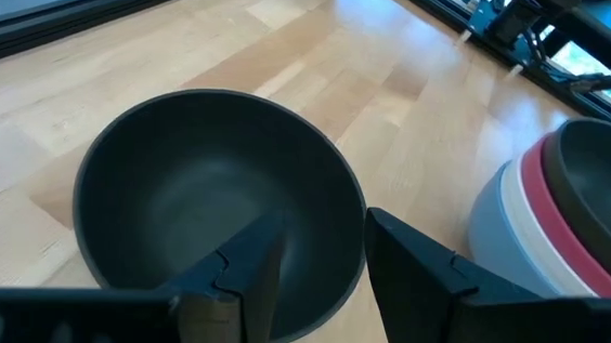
The gripper tips — how far from the black bowl @ <208, 158> in centimetres? -> 14.9 centimetres
What movement along the gripper's own three axes takes its tips to the red bowl @ <594, 274> in centimetres? -> right 17.6 centimetres, down 8.2 centimetres, forward 8.2 centimetres
